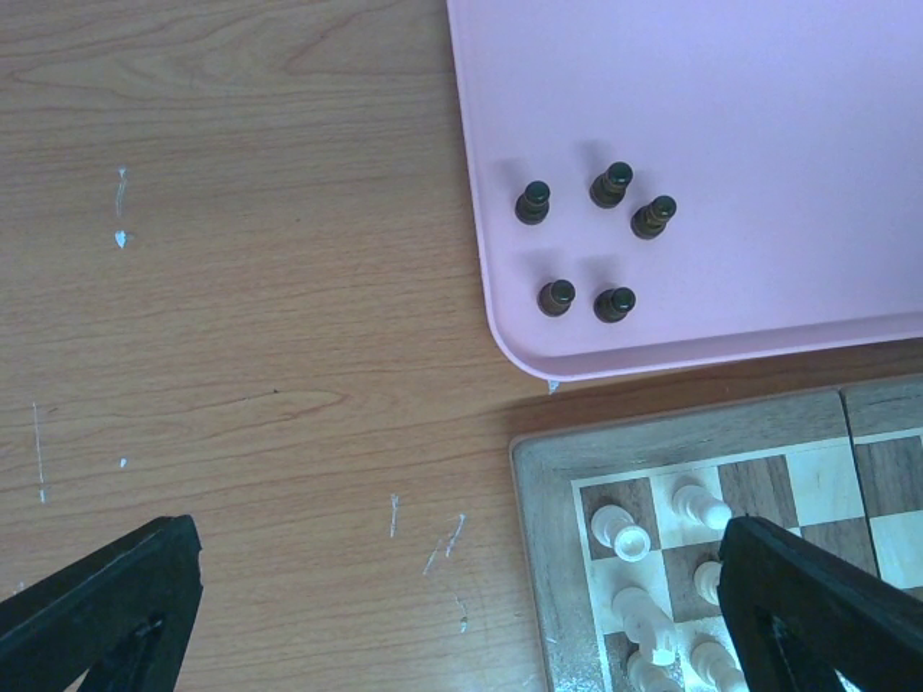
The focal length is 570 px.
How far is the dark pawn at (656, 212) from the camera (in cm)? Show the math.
Physical span ≈ 2.5 cm
Opposite edges: (635, 234), (672, 197)
Span in pixels = √((672 − 635)² + (234 − 197)²) = 52 px
Depth = focal length × physical span ÷ span in pixels = 570 × 2.5 ÷ 52 = 27.4 cm
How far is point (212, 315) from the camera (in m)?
0.268
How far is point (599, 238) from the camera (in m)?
0.268
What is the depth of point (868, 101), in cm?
27.3
